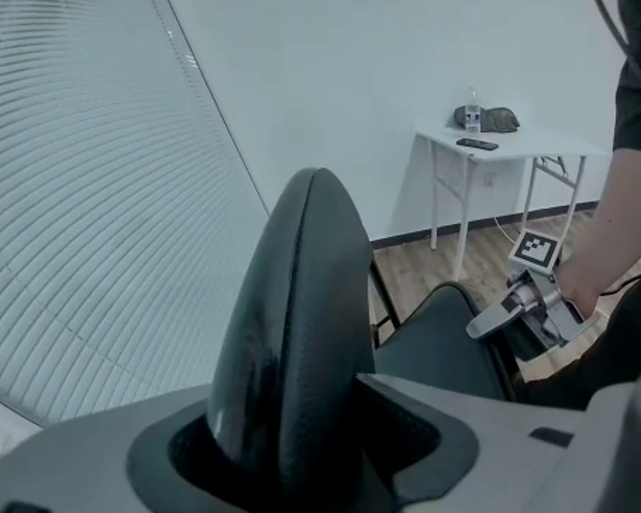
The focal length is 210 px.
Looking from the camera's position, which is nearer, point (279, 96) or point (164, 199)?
point (164, 199)

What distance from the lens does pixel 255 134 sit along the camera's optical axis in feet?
3.547

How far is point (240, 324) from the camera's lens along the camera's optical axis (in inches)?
2.74

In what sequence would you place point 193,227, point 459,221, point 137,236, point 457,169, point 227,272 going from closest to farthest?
point 137,236 → point 193,227 → point 227,272 → point 457,169 → point 459,221

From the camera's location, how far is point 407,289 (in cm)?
124.8

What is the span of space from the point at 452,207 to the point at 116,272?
1.723 meters

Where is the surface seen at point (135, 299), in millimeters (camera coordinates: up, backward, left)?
(-82, -342, 377)

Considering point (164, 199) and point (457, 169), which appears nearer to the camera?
point (164, 199)

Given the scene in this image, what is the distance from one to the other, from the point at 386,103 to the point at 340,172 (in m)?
0.464

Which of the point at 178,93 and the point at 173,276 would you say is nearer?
the point at 173,276

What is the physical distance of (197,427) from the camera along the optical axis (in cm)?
5.3

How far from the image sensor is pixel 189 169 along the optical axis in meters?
0.604

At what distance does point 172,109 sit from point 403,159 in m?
1.178

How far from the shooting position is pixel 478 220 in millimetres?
1397

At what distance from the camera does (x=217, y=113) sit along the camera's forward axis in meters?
0.830

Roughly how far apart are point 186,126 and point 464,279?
1.581 meters

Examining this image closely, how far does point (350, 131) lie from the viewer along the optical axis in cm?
110.0

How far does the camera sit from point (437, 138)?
916 millimetres

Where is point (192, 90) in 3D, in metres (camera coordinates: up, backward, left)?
(0.687, -0.667, 0.502)

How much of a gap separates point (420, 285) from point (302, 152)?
1052 millimetres

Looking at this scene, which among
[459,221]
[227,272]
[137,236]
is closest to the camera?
[137,236]

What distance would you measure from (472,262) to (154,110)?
1.748 metres

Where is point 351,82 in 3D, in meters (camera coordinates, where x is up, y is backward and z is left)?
(0.899, -0.943, -0.169)
